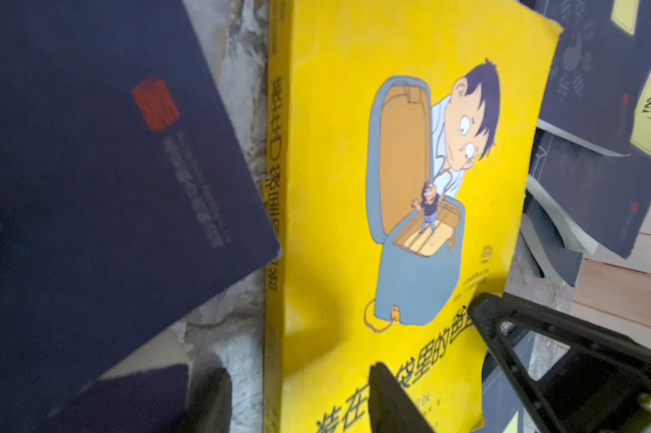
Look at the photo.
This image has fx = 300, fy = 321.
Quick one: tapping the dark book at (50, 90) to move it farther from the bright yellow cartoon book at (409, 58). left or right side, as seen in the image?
right
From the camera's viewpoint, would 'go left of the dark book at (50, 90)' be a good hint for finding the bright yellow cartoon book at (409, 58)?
no
